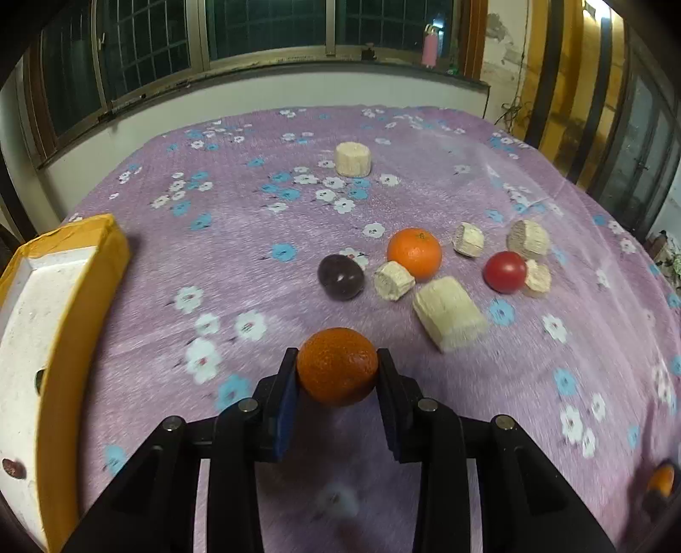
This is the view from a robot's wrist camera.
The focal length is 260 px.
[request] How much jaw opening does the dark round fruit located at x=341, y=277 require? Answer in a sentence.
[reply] A gripper closing on the dark round fruit located at x=341, y=277 needs an opening of about 0.9in.
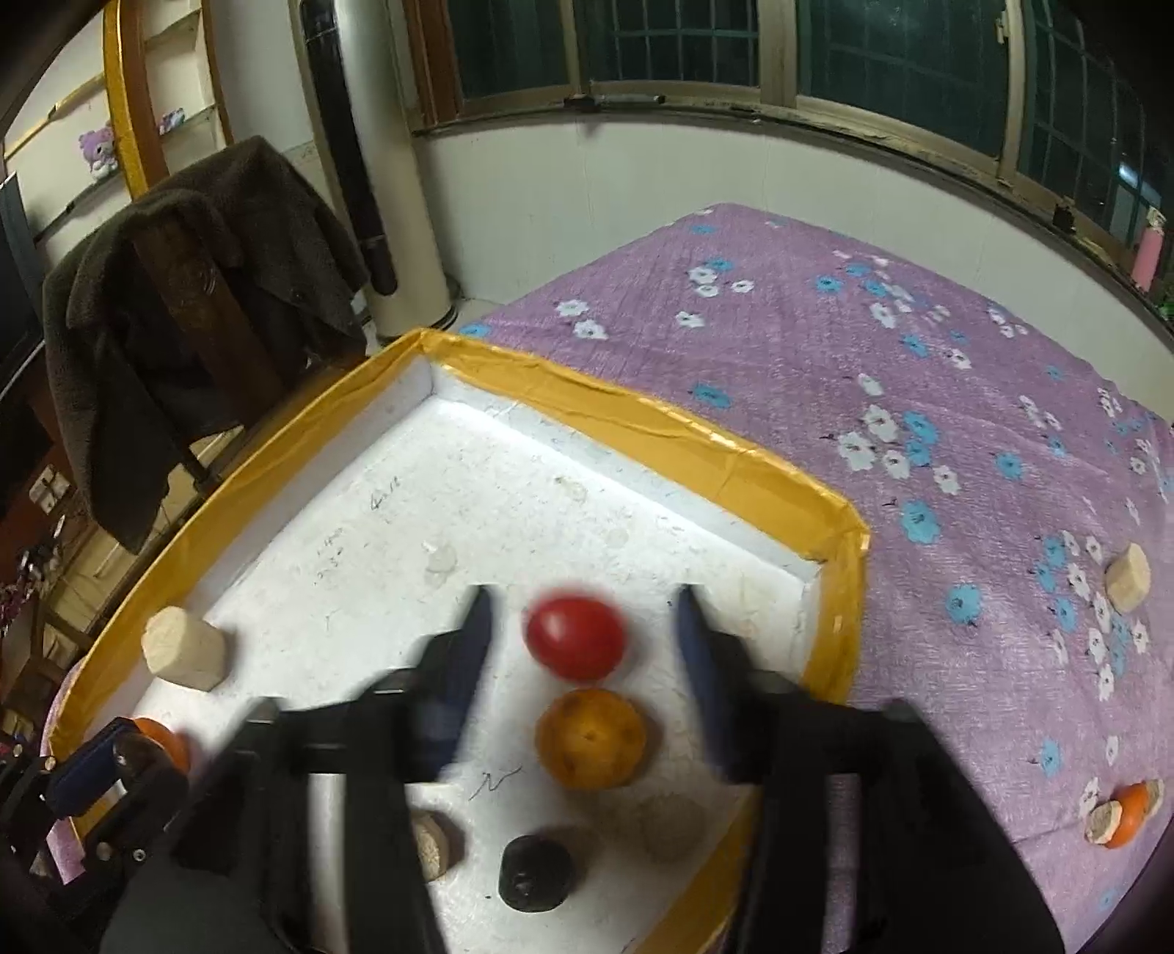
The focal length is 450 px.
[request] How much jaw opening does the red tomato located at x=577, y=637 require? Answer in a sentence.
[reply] A gripper closing on the red tomato located at x=577, y=637 needs an opening of about 1.2in.
